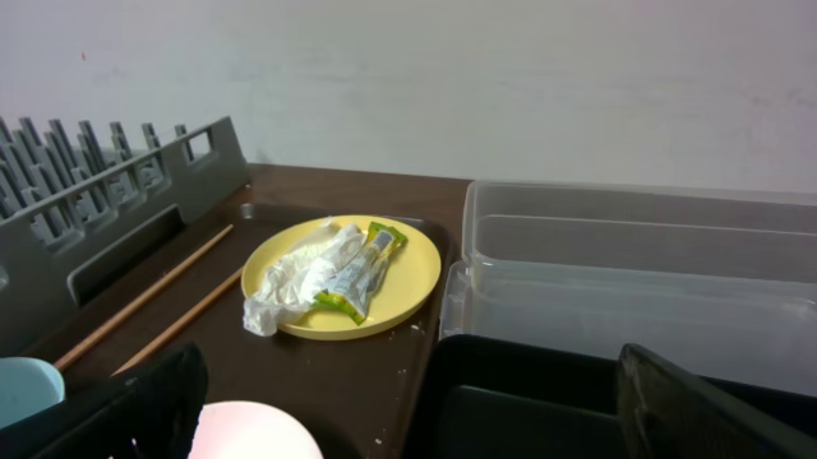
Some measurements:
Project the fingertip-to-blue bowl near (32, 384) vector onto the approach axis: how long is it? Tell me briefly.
119 millimetres along the approach axis.
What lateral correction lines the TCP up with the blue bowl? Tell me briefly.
Probably 232 millimetres to the left.
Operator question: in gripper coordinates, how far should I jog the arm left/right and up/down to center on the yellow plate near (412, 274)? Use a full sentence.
It's 6 millimetres to the right and 131 millimetres down in the gripper's frame.
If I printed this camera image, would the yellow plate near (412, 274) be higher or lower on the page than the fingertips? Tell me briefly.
The yellow plate near (412, 274) is higher in the camera image.
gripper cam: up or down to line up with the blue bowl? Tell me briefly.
Head down to aim at the blue bowl.
